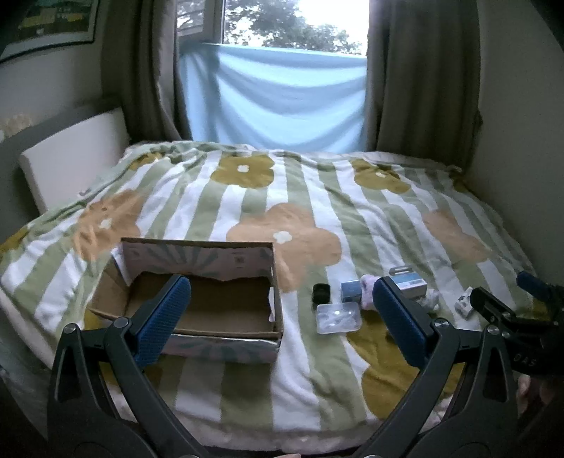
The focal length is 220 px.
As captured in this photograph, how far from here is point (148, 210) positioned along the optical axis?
613mm

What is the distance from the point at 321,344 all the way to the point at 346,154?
0.945 m

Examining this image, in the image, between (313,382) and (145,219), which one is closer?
(313,382)

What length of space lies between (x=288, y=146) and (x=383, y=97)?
671 millimetres

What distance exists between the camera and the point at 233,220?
62.6cm

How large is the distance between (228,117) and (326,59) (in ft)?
2.337

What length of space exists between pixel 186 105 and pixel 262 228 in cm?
110.7

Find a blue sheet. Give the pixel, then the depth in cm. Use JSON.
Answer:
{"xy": [282, 102], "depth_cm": 118.9}

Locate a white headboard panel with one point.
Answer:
(71,159)

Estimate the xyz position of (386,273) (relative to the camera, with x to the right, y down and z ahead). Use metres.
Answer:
(0.255, 0.141, 0.471)

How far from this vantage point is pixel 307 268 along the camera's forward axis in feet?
1.592

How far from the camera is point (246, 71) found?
1085 millimetres

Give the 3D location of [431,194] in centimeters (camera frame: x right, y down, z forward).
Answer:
(60.8, -8.8, 72.9)

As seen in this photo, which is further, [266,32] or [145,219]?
[266,32]

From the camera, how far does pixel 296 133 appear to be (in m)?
1.290

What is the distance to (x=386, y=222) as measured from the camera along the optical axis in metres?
0.572

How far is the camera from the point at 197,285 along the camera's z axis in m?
0.426

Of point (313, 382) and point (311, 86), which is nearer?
point (313, 382)

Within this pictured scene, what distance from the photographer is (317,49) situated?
99.9 cm
